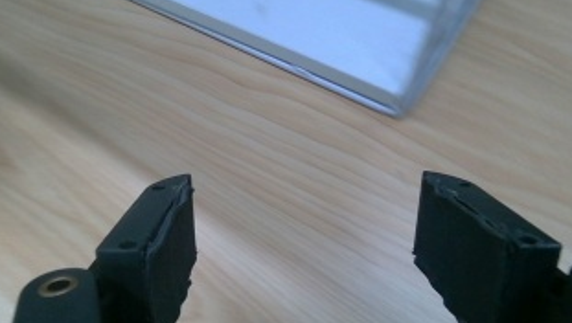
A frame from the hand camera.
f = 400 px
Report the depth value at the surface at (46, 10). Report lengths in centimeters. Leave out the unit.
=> 25.6
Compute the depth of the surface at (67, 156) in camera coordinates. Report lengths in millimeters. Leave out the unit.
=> 187
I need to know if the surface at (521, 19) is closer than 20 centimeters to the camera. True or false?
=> false
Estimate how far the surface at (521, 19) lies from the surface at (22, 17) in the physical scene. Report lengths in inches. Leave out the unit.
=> 12.8
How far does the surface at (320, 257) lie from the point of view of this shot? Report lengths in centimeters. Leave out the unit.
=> 16.2
